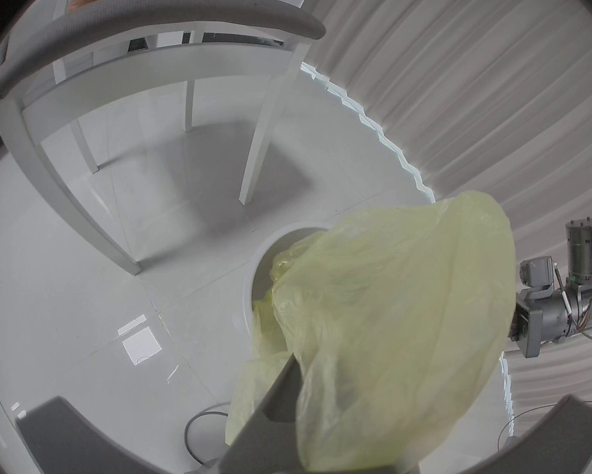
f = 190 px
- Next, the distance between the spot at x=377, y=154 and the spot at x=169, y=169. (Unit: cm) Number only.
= 105.8
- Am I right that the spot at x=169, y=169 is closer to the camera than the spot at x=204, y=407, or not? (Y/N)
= N
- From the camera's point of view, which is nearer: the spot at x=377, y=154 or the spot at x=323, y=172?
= spot at x=323, y=172
